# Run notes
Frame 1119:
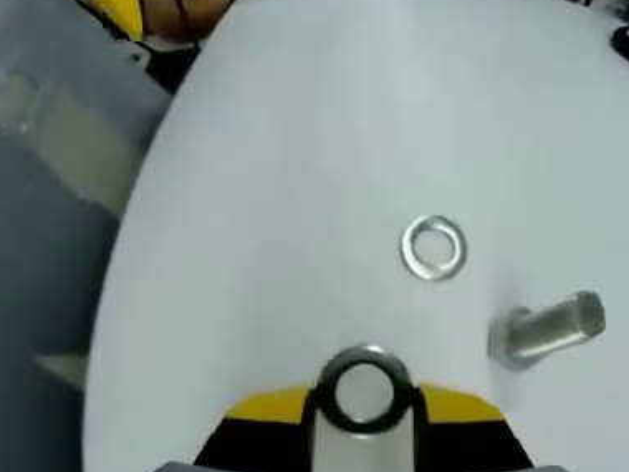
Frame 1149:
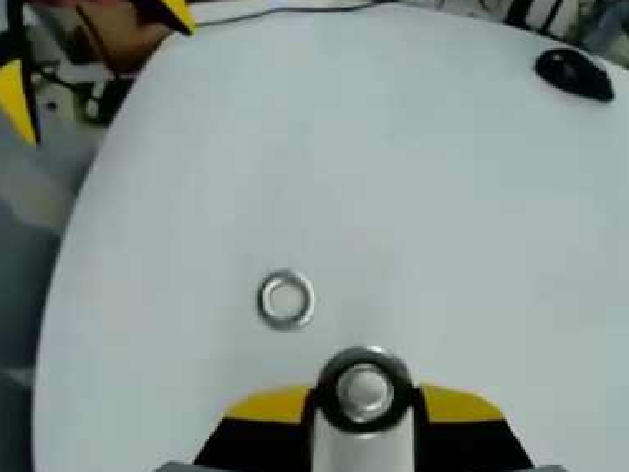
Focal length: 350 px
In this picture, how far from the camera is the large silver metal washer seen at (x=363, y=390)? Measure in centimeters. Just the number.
13.2
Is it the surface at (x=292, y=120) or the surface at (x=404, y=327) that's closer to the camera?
surface at (x=404, y=327)
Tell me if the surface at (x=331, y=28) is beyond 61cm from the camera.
nope
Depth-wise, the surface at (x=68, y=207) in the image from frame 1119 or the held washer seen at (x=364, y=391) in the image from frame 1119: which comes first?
held washer seen at (x=364, y=391) in the image from frame 1119
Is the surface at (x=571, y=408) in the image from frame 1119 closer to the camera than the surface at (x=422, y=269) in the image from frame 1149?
yep
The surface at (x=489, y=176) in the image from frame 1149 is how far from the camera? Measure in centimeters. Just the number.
24.1
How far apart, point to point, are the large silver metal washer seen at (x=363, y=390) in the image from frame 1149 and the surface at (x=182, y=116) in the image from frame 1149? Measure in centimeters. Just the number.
25.8
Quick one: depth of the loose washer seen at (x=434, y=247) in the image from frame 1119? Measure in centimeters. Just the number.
17.7
